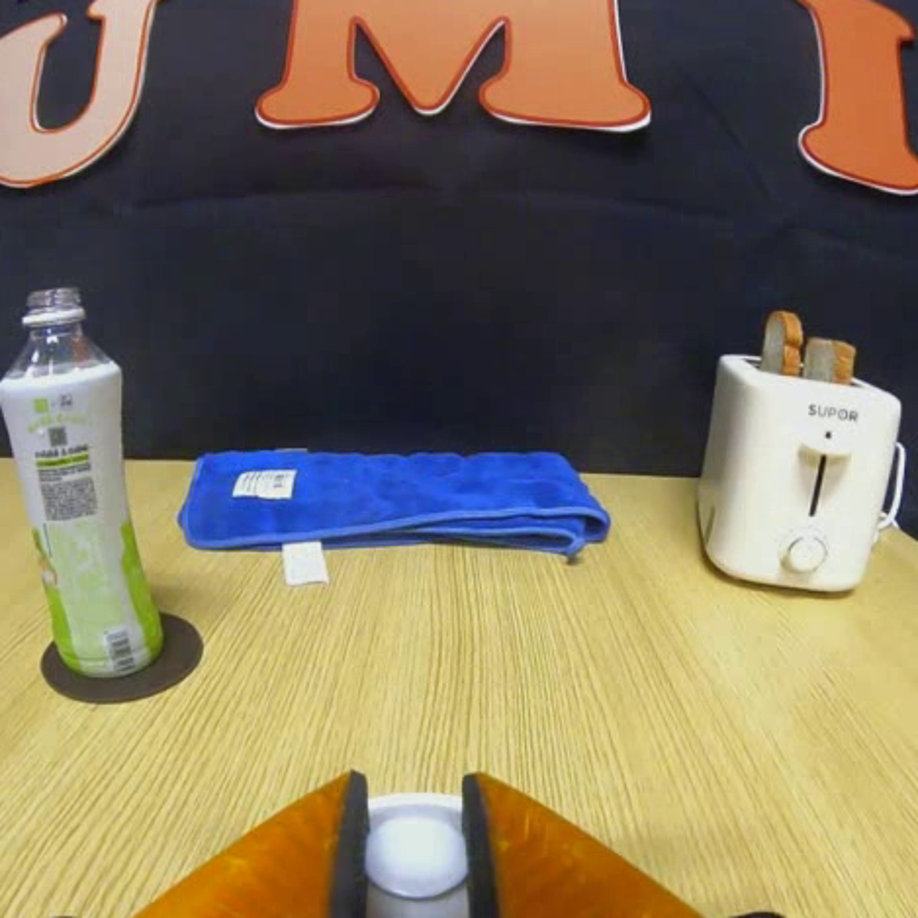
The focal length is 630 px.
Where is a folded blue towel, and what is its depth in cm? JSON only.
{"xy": [392, 500], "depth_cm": 50.1}
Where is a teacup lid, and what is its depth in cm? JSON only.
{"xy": [415, 848], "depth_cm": 11.8}
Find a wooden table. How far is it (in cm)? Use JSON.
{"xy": [713, 711], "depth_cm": 26.8}
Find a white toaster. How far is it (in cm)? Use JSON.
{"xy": [795, 472], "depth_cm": 36.1}
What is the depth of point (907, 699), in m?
0.25
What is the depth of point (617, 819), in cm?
20.6
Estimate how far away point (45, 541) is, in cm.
24.2
